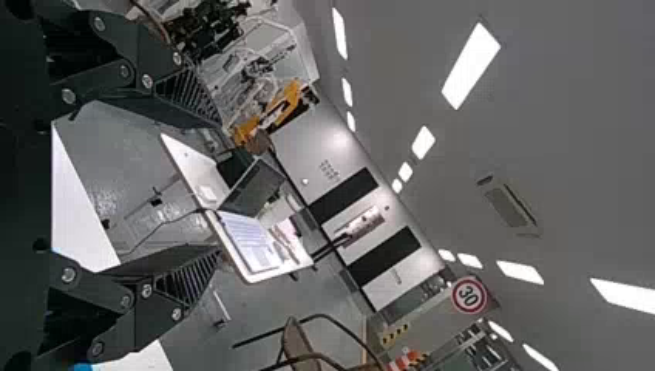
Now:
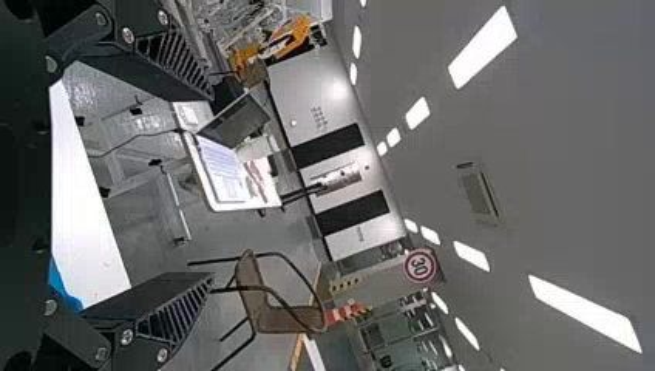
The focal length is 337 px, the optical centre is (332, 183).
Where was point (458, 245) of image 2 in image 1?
[502, 264]
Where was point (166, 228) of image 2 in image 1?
[204, 314]
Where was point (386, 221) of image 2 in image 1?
[420, 257]
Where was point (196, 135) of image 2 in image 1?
[218, 211]
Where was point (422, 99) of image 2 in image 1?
[424, 128]
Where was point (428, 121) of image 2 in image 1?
[435, 147]
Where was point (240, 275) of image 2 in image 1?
[288, 347]
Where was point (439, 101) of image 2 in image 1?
[441, 125]
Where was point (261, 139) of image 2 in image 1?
[280, 202]
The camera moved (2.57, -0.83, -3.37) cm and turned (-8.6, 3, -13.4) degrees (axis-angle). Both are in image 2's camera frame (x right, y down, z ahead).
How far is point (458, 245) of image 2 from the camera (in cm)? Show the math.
Same point in image 1: (502, 264)
Lens distortion: small
With the camera's turn undone = (502, 264) rotated by (8.6, -3, 13.4) degrees = (459, 244)
Disparity in x = 459 - 458 = 1 px, too small to triangulate
Estimated depth ≈ 584.2 cm
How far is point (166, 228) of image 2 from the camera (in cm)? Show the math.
Same point in image 1: (204, 314)
Lens distortion: small
With the camera's turn undone = (204, 314) rotated by (8.6, -3, 13.4) degrees = (168, 227)
Disparity in x = 168 - 166 = 2 px, too small to triangulate
Estimated depth ≈ 209.9 cm
